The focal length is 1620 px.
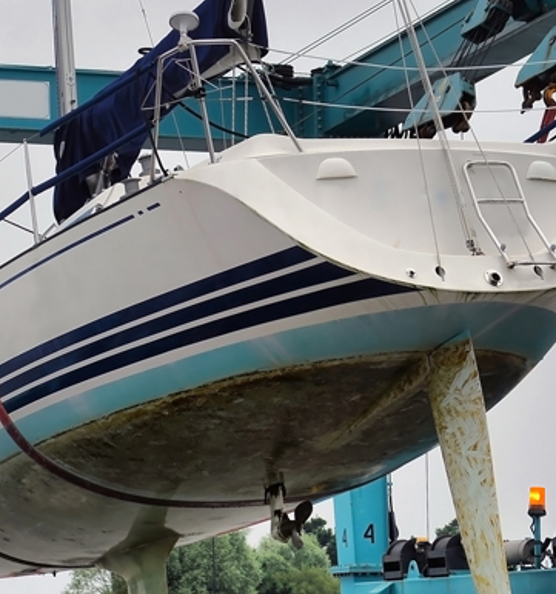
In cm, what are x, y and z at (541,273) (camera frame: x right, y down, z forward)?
(126, -11, 769)

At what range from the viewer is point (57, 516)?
32.6 ft

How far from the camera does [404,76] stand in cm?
1338

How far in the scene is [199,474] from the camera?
9.16 m

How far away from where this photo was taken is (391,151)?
7624 millimetres

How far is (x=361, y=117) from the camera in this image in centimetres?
1436

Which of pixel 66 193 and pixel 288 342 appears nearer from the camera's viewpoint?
pixel 288 342

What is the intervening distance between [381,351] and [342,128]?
7.03m

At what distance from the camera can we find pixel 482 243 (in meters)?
7.62

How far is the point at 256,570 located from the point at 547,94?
43.1 m

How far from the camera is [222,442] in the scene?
8651 mm

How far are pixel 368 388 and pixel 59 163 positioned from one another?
9.91 ft

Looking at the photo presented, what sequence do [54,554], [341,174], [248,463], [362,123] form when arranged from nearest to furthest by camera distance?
[341,174], [248,463], [54,554], [362,123]

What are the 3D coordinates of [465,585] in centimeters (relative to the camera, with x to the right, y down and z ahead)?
(139, 213, 1190)

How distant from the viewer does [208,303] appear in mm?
7847

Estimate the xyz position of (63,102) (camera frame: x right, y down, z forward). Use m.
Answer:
(-1.49, -1.35, 11.27)

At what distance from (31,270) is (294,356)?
1745 millimetres

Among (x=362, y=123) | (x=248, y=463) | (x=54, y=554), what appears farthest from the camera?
(x=362, y=123)

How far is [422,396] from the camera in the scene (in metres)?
8.27

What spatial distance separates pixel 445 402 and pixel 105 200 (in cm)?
213

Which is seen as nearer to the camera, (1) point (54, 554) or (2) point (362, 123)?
(1) point (54, 554)

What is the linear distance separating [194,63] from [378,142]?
106 centimetres

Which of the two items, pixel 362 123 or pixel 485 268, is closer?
pixel 485 268
